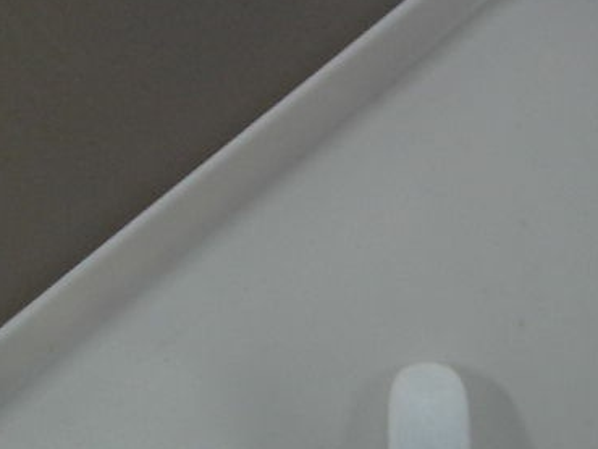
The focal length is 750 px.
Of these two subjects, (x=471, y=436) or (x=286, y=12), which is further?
(x=286, y=12)

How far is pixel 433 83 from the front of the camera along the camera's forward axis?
179 mm

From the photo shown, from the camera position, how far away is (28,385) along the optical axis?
175 mm

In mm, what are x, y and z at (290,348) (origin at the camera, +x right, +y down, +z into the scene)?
(-2, 28, 172)

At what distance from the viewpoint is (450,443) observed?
157mm

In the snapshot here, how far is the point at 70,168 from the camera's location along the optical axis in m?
0.19

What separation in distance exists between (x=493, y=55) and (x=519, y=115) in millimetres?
16

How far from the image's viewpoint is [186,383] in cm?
17.3

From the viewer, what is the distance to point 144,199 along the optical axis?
183 millimetres

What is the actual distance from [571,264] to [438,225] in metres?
0.03

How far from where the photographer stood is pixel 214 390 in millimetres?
172

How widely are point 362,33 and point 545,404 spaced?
98mm

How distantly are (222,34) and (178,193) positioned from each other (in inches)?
1.71

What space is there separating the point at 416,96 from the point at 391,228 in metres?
0.03

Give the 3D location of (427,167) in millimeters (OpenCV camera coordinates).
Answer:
(30, -14, 176)

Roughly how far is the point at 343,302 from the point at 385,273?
0.01 metres

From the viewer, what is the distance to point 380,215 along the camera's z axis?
17.5 cm

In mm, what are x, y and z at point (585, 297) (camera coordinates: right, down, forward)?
(66, 17, 167)

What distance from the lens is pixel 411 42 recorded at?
0.18 m
